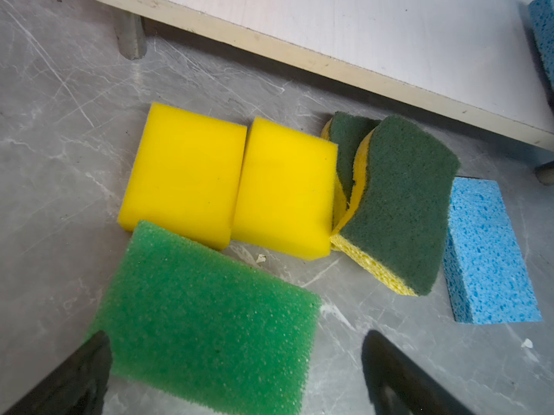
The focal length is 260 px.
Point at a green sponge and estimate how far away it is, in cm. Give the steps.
Position in the image: (209, 327)
Endpoints: (108, 288), (306, 373)
Size in the image = sqrt((306 - 108)^2 + (373 - 288)^2) = 215 px
Real size: about 11.3 cm
Depth = focal length * real size / size in the image = 260 * 11.3 / 215 = 13.7 cm
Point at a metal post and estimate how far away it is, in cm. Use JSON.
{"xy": [127, 22], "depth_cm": 19.6}
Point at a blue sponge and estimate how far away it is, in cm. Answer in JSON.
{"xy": [491, 293], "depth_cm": 21.9}
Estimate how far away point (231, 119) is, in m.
0.228
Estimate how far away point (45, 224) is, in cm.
17.2
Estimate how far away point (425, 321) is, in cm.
21.2
